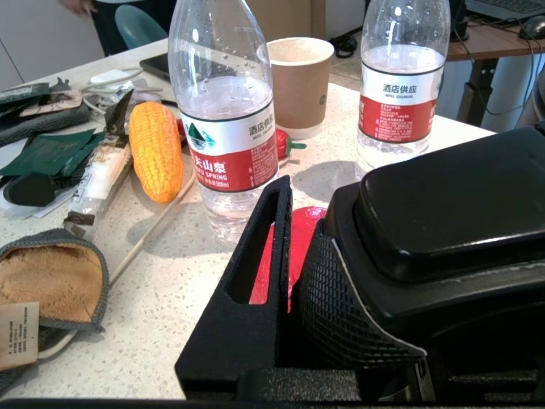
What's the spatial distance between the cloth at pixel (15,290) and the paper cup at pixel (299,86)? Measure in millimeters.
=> Straight line: 289 millimeters.
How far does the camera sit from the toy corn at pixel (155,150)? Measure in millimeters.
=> Depth: 342 millimeters.
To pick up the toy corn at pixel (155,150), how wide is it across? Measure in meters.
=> Approximately 0.045 meters.
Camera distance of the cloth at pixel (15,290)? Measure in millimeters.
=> Roughly 225 millimeters from the viewpoint.
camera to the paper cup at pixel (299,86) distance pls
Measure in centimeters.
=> Depth: 37.6 centimeters.
